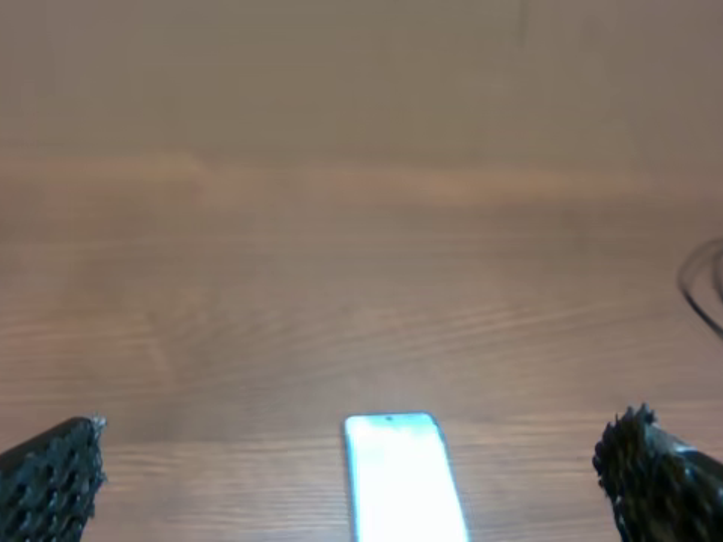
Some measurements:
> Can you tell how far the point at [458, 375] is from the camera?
I'd estimate 44cm.
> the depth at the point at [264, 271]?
Somewhere near 49cm.
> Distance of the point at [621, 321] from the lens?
It's about 52cm away.
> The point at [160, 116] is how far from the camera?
About 56cm.
